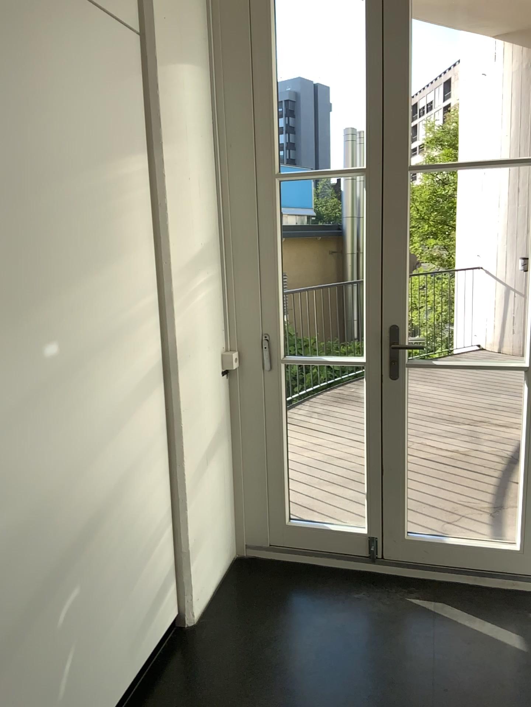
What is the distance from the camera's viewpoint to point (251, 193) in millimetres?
2484

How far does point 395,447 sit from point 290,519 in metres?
0.63

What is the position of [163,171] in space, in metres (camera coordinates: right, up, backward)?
(-0.35, 0.62, -2.02)

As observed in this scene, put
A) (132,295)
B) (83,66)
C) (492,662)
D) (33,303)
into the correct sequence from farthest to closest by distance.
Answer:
(492,662) → (132,295) → (83,66) → (33,303)

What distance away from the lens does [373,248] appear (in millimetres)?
2402

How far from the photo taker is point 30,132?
1.40 m

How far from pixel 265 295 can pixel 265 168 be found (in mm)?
533

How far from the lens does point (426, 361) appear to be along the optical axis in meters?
2.42

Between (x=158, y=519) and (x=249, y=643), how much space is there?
581mm

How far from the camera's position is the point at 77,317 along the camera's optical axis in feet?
5.23

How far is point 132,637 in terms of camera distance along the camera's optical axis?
194 centimetres

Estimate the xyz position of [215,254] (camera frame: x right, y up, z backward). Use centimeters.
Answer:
(-22, 41, -251)

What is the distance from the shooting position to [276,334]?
8.58 feet

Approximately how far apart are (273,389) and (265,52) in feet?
4.60

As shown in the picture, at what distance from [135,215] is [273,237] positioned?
2.56 ft

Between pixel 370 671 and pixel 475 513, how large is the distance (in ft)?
2.73

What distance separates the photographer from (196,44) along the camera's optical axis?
2.32 metres

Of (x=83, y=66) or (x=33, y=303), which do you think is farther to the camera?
(x=83, y=66)

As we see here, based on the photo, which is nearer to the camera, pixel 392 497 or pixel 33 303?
pixel 33 303

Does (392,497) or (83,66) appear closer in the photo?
(83,66)

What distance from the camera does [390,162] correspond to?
2.32 m

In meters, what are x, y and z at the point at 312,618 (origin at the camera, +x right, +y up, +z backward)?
(0.18, -1.05, -2.32)

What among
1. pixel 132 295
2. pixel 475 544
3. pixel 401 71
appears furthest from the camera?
pixel 475 544
